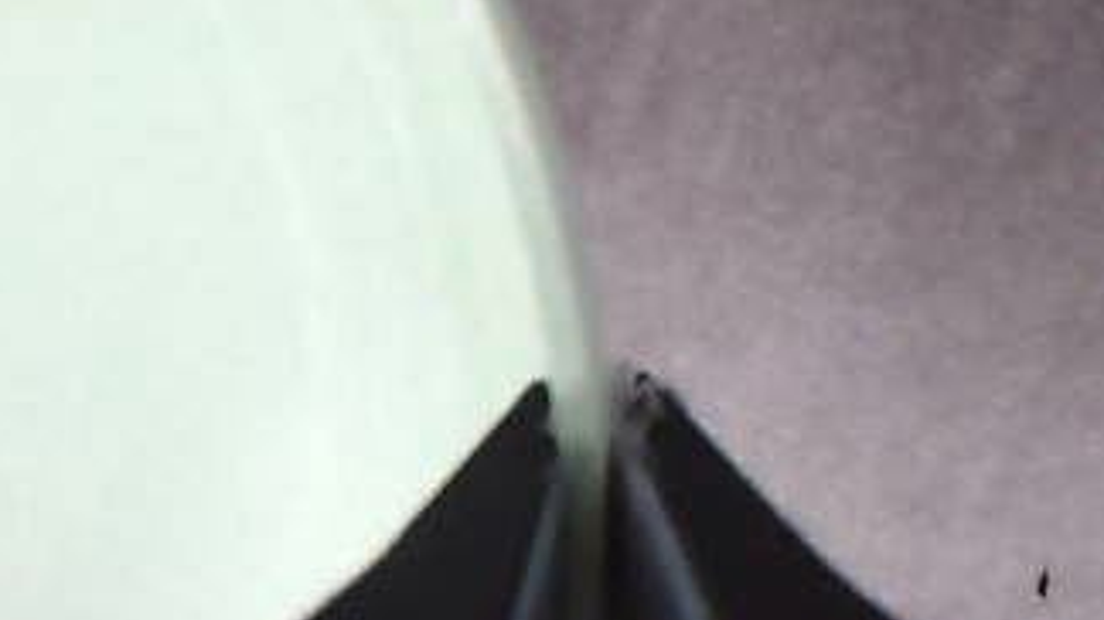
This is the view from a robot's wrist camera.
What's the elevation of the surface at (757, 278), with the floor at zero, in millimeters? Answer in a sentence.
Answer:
Its height is 0 millimeters.
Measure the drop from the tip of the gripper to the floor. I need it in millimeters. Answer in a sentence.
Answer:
I'd estimate 216 millimeters.
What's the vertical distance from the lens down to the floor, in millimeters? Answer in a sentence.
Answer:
The camera is at 341 millimeters.
